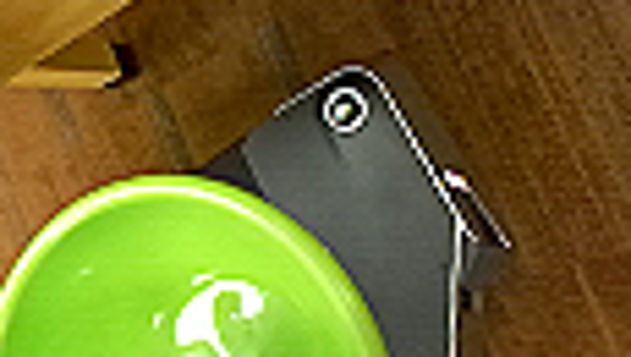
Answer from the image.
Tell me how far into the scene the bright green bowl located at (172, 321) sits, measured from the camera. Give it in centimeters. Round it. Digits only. 17
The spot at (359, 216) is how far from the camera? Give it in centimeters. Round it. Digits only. 66
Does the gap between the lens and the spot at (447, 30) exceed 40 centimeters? yes
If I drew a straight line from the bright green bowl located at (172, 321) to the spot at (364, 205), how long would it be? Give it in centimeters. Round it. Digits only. 50
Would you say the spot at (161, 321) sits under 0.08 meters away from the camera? no
